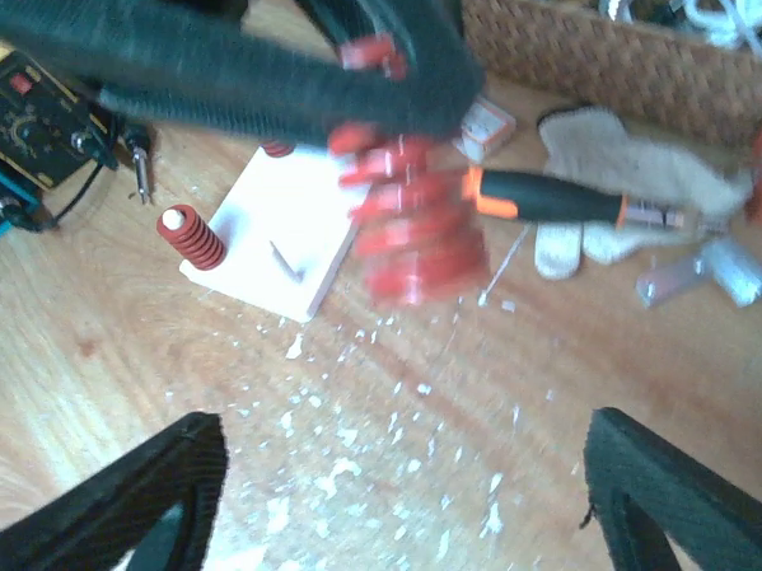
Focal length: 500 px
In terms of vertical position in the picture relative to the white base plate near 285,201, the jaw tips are further down.
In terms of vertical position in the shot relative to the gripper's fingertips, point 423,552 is further down.
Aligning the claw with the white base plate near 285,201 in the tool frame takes 0.10 meters to the left and 0.07 meters down.
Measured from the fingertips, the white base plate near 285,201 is 0.35 meters away.
